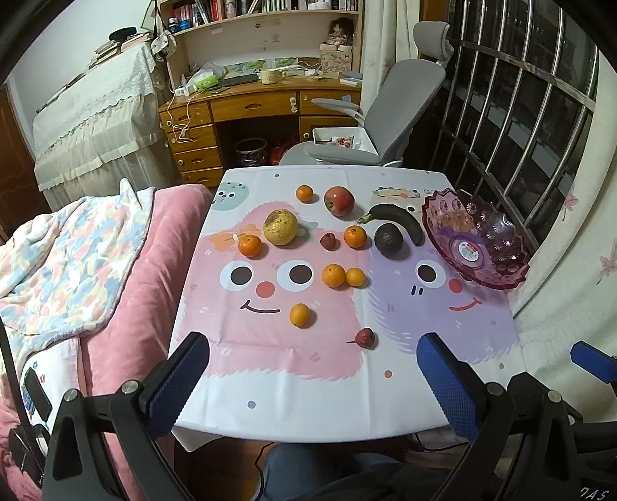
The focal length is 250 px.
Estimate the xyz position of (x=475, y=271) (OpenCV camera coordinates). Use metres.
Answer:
(0.355, 0.041, 0.443)

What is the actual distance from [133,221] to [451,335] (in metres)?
1.009

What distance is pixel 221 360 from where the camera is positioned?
35.5 centimetres

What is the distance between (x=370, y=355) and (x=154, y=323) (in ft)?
1.825

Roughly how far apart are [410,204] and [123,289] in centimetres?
83.3

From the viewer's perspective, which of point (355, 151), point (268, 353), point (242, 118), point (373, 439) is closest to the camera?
point (373, 439)

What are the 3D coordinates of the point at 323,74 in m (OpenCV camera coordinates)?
(0.090, -1.118, 1.282)

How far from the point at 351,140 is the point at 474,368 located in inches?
41.16

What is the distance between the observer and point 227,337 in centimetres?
38.1

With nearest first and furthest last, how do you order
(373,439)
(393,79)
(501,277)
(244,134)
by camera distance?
(373,439)
(501,277)
(393,79)
(244,134)

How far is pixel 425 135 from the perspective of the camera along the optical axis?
983 millimetres

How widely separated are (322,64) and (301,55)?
0.191 m

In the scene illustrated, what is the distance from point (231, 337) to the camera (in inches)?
14.98

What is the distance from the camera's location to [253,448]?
739 mm

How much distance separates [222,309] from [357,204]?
0.379 m

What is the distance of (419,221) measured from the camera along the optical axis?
540 millimetres

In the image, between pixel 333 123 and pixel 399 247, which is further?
pixel 333 123

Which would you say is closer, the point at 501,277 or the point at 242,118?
the point at 501,277

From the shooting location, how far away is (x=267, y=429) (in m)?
0.288

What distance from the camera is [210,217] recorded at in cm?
56.1

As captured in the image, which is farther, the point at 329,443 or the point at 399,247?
the point at 399,247

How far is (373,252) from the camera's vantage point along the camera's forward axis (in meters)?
0.483

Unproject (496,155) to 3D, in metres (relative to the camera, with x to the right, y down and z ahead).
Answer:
(0.554, -0.293, 0.544)
